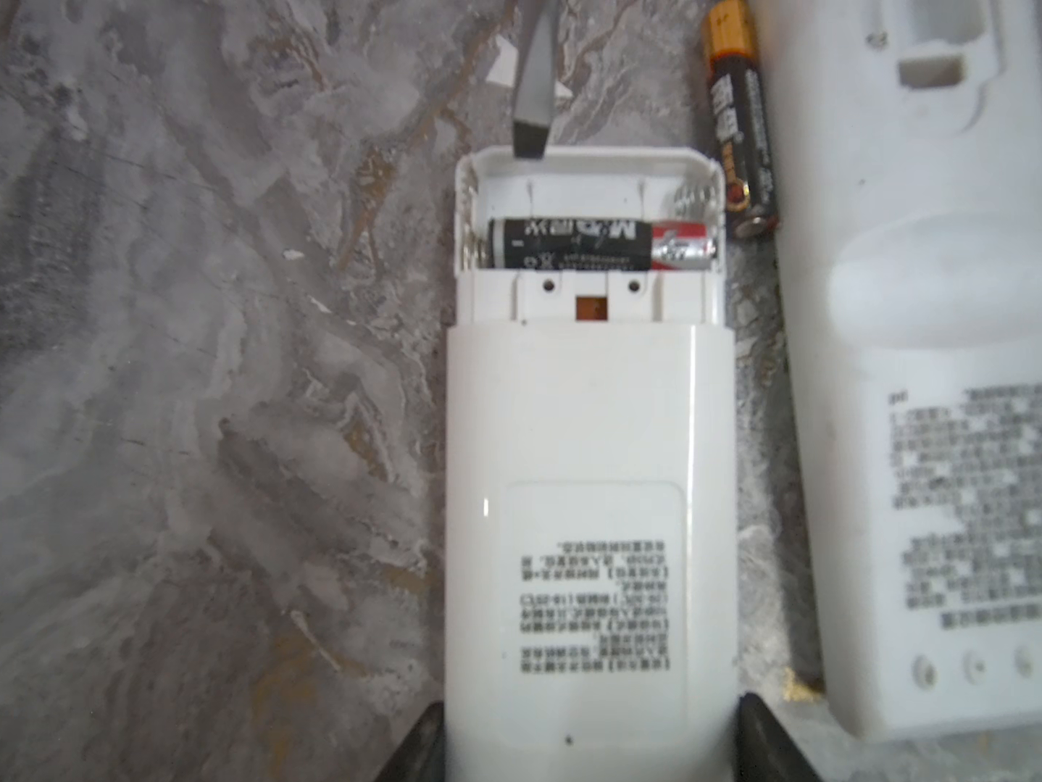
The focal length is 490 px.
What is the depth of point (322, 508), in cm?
10.2
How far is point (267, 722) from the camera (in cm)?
10.0
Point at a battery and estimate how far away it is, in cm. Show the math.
Pixel: (530, 243)
Opposite edges: (488, 242), (717, 246)
Size in pixels = √((717 - 488)² + (246 - 242)²) = 229 px
Physical size ≈ 4.4 cm
Depth = focal length · physical size / size in pixels = 490 · 4.4 / 229 = 9.4 cm
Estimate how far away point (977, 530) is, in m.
0.08
